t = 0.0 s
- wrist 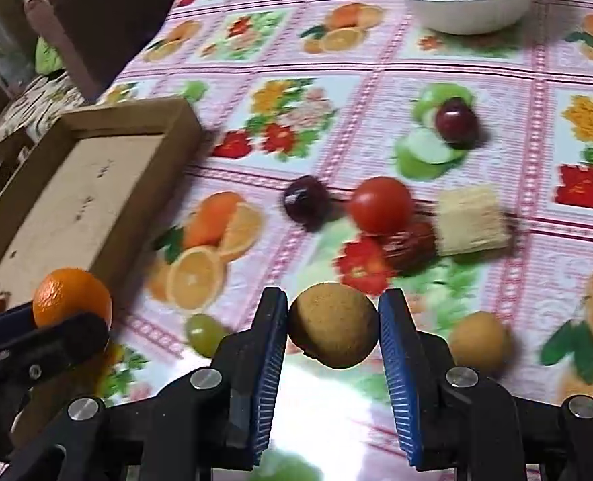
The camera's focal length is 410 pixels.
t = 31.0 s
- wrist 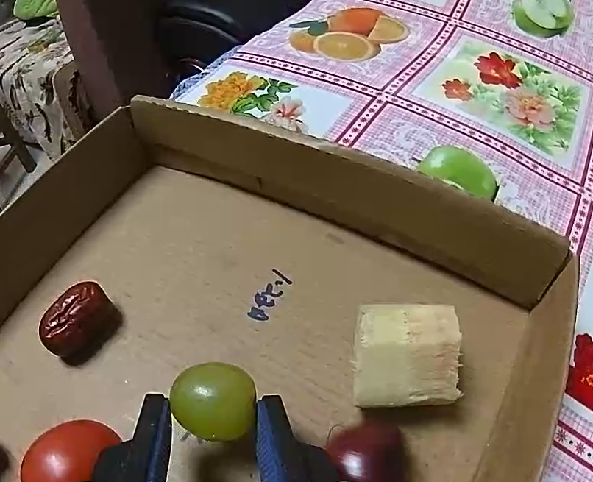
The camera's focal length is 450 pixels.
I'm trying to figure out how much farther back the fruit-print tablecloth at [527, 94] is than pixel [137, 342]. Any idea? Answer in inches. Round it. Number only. 4
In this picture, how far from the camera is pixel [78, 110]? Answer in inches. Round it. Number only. 50
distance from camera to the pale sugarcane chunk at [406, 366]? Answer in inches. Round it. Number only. 5
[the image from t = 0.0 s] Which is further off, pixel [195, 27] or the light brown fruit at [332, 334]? pixel [195, 27]
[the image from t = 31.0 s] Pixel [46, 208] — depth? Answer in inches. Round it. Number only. 7
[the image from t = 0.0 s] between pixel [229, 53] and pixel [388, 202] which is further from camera pixel [229, 53]
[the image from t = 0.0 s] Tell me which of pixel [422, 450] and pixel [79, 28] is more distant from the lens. pixel [79, 28]
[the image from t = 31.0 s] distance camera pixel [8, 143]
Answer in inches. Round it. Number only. 59
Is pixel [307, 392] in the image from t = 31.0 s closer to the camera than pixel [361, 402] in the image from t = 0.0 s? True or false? true
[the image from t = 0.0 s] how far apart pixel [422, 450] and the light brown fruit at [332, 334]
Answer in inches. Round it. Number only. 2
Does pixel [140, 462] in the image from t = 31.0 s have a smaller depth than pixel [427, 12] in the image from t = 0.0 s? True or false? true
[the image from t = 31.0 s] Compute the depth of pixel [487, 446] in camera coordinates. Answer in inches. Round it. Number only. 5
